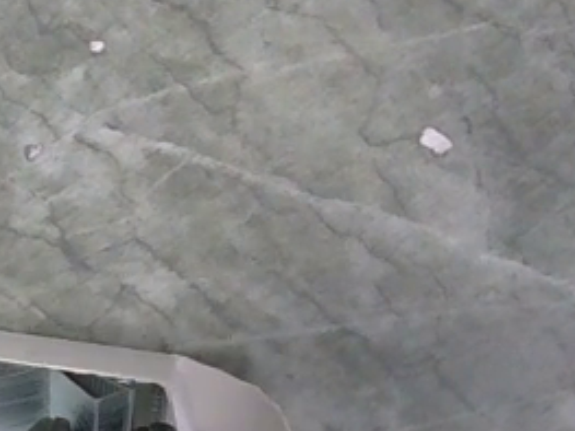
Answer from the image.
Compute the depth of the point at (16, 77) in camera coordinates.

13 centimetres.

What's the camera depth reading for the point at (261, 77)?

13 centimetres.

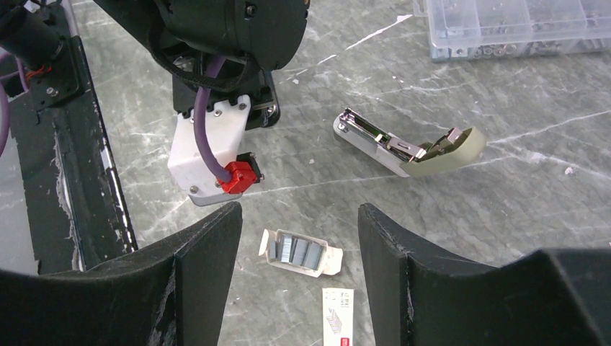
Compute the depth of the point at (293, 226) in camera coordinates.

34 centimetres.

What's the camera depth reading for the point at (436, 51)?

37 centimetres.

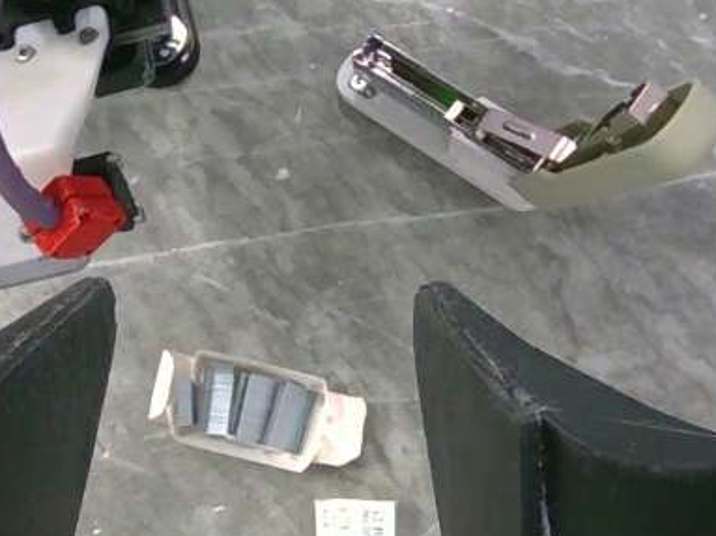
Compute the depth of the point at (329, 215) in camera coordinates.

35 centimetres.

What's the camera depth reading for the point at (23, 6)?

23 centimetres.

